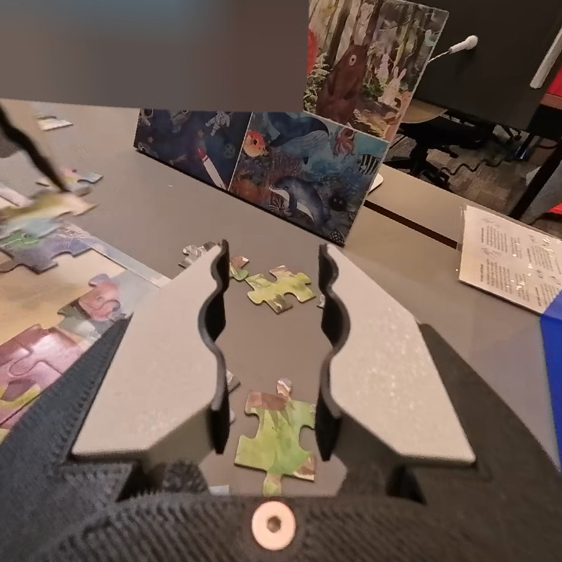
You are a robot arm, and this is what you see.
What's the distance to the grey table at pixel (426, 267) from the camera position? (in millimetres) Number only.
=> 392
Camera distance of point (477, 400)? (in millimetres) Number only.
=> 73
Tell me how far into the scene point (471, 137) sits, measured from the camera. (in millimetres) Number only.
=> 2009
